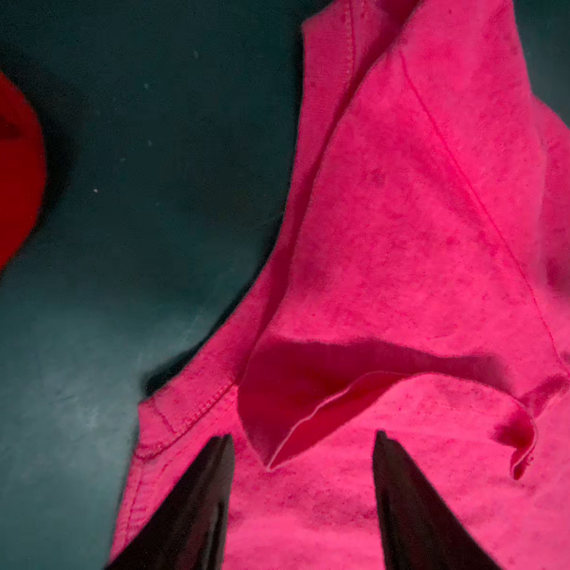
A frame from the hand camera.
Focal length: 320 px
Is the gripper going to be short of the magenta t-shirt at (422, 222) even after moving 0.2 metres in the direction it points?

no

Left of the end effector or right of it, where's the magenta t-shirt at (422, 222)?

right

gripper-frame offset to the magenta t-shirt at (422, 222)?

right by 0.056 metres / up by 0.042 metres / forward by 0.085 metres

